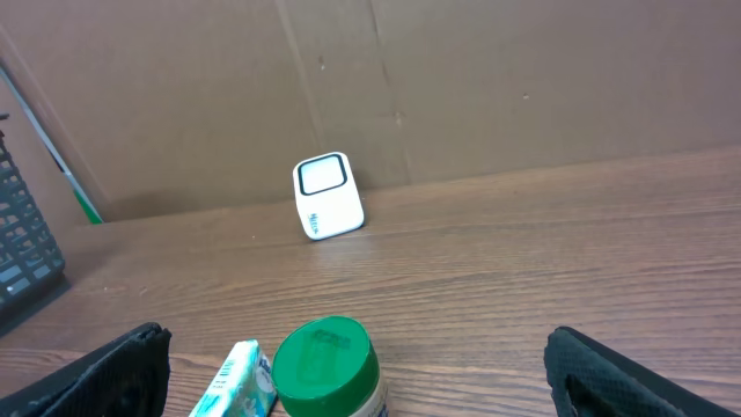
Based on the hand-eye camera, up or down to aim at the pale green packet at (240,392)?
Answer: down
The pale green packet at (240,392) — depth? Round it.
Answer: about 0.28m
State whether the pale green packet at (240,392) appears left or right of the gripper.
Answer: left
